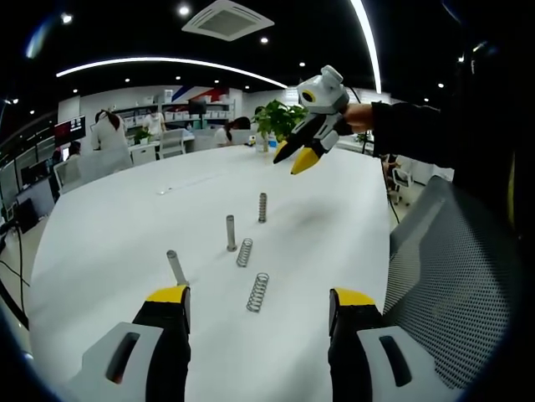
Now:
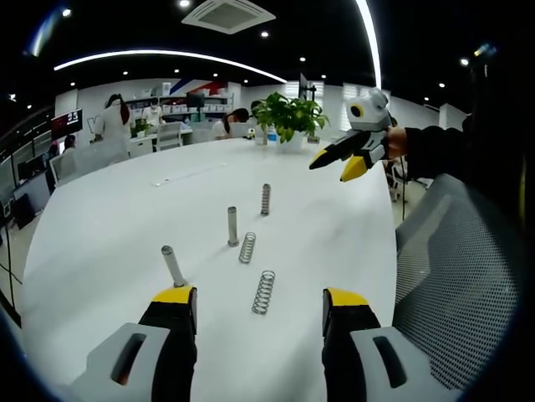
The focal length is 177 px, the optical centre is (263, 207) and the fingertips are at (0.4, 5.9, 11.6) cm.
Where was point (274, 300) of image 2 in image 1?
[268, 299]
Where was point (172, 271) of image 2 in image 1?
[176, 274]
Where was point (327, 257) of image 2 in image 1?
[320, 260]
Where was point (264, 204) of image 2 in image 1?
[261, 212]
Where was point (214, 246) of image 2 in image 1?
[214, 251]
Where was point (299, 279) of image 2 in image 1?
[292, 281]
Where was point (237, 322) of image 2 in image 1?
[234, 319]
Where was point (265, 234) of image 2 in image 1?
[262, 240]
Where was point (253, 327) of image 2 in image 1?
[248, 324]
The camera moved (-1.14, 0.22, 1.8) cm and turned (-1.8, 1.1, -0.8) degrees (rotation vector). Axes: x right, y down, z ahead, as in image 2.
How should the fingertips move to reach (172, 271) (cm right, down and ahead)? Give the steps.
Match in image 1: (176, 274)
Lens distortion: too large to triangulate
Depth by eye ≈ 15.5 cm
Right of the camera ≈ -9.3 cm
Down from the camera ≈ 6.5 cm
From the fingertips = (right, down, depth) − fingertips = (-9.3, 6.5, 15.5) − (0.4, 5.9, 11.6) = (-9.7, 0.6, 3.9) cm
Between the fingers? no
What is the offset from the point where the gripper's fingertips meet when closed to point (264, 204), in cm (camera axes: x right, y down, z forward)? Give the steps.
Match in image 1: (261, 212)
Lens distortion: small
Without the rotation = (261, 212) rotated by (1.8, -1.1, 0.8) degrees = (258, 206)
Parallax in x = 258 − 264 = -6 px, too small to triangulate
Depth by eye ≈ 31.9 cm
Right of the camera = (x − centre x) × depth ÷ focal length = (264 − 263) × 31.9 ÷ 177 = 0.2 cm
Down from the camera = (y − centre y) × depth ÷ focal length = (204 − 207) × 31.9 ÷ 177 = -0.5 cm
From the fingertips = (right, down, depth) − fingertips = (0.2, -0.5, 31.9) − (0.4, 5.9, 11.6) = (-0.2, -6.4, 20.3) cm
Between the fingers? no
